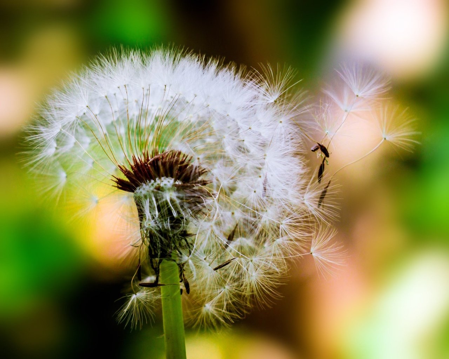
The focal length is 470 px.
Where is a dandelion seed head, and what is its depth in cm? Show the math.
Position in the image: (195, 169)
Endpoints: (39, 118), (333, 215)
Span in pixels = √((333 - 39)² + (215 - 118)²) = 310 px
Real span ≈ 4.1 cm
Depth = focal length · real span / span in pixels = 470 · 4.1 / 310 = 6.2 cm
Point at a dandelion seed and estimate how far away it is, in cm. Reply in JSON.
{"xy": [326, 251], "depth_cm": 6.7}
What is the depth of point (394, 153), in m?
0.070
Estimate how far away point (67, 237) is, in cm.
6.8
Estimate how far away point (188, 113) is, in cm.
6.1
